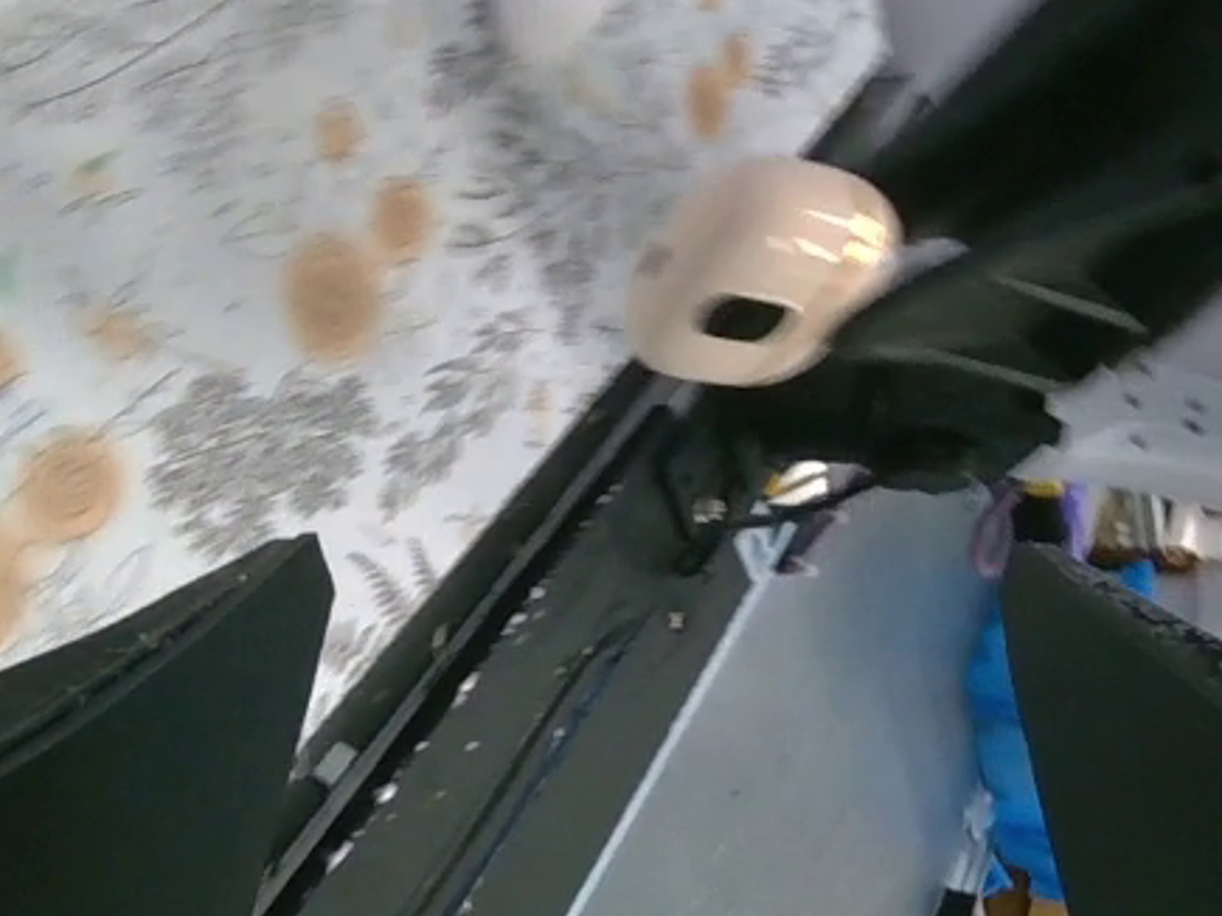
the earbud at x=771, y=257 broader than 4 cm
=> Yes
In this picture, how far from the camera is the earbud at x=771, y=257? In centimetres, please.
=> The distance between the lens and the earbud at x=771, y=257 is 21.8 cm.
